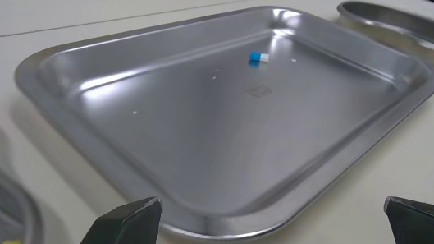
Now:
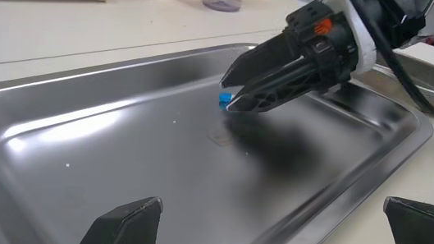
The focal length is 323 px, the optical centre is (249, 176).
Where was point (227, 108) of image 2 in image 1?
[258, 65]
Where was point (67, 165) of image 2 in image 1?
[134, 112]
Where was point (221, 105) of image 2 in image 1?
[252, 63]
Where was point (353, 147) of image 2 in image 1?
[371, 98]
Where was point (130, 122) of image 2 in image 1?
[178, 77]
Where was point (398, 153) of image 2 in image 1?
[411, 100]
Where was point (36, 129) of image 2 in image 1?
[104, 83]
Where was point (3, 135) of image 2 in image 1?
[81, 88]
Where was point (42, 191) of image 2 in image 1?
[124, 130]
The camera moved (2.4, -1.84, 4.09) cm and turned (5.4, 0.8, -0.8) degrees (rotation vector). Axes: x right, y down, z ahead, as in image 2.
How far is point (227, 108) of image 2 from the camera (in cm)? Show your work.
Match in image 1: (258, 65)
Lens distortion: small
Corrected for the turn = (258, 65) rotated by (-5.4, -0.8, 0.8) degrees = (255, 98)
Parallax in x = 255 - 227 = 28 px
Pixels from centre = 255 - 249 = 6 px
Depth = (focal length · move right - pixels from centre · move ahead) / parallax = (323 · 2.4 - 6 · 4.09) / 28 = (775.2 - 24.54) / 28 = 750.66 / 28 = 26.8 cm
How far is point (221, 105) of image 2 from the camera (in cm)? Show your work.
Match in image 1: (252, 63)
Lens distortion: small
Corrected for the turn = (252, 63) rotated by (-5.4, -0.8, 0.8) degrees = (249, 96)
Parallax in x = 249 - 221 = 28 px
Pixels from centre = 249 - 249 = 0 px
Depth = (focal length · move right - pixels from centre · move ahead) / parallax = (323 · 2.4 - 0 · 4.09) / 28 = (775.2 - 0) / 28 = 775.2 / 28 = 27.7 cm
